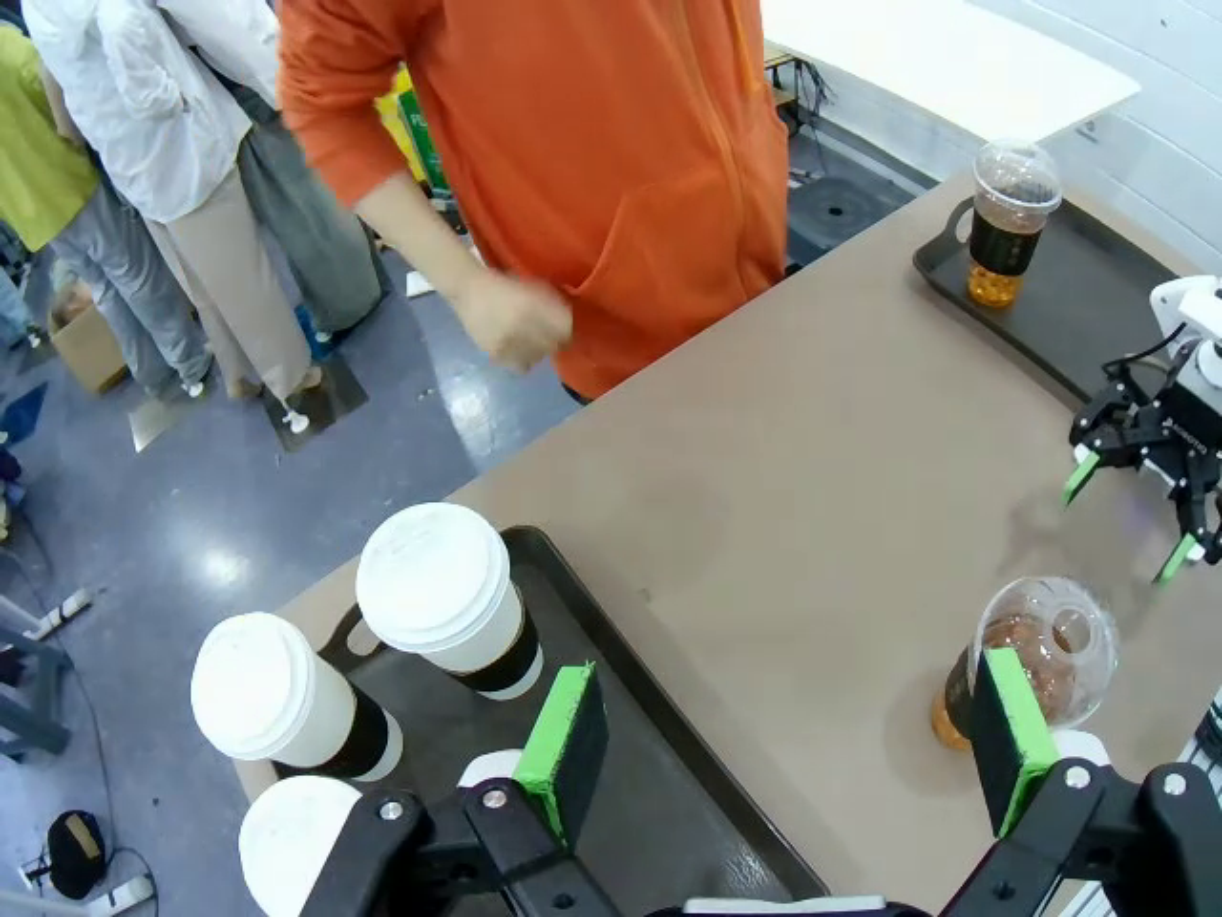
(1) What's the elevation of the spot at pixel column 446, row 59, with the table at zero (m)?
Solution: 0.293 m
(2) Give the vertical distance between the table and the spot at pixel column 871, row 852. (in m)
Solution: 0.000 m
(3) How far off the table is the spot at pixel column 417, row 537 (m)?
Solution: 0.173 m
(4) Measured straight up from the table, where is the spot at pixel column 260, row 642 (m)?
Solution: 0.169 m
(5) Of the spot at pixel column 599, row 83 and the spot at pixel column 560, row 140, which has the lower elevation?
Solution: The spot at pixel column 560, row 140
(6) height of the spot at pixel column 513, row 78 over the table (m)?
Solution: 0.267 m
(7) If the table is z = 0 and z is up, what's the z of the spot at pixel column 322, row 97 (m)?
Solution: 0.293 m
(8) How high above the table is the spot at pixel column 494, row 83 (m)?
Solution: 0.265 m
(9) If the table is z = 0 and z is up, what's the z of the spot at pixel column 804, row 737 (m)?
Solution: 0.000 m
